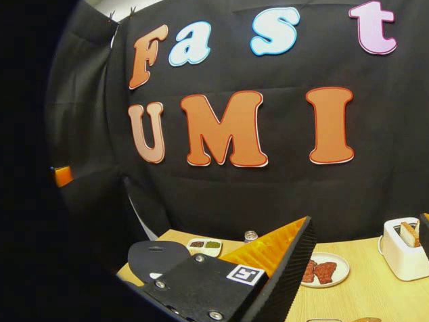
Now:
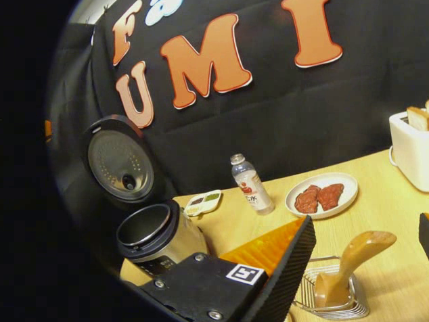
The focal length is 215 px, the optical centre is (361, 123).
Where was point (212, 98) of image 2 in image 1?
[226, 167]
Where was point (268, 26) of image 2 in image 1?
[290, 115]
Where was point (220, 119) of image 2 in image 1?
[230, 186]
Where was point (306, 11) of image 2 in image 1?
[328, 108]
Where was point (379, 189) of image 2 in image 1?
[366, 272]
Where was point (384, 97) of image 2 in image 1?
[382, 199]
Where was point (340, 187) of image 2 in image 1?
[334, 265]
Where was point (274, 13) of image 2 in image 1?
[298, 102]
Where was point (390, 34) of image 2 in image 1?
[400, 140]
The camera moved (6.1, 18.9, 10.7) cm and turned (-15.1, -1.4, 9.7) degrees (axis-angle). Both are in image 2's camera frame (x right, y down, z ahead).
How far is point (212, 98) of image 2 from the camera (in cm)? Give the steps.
Same point in image 1: (226, 167)
Lens distortion: too large to triangulate
Estimated depth ≈ 64.0 cm
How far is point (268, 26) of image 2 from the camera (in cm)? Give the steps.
Same point in image 1: (290, 115)
Lens distortion: too large to triangulate
Estimated depth ≈ 61.8 cm
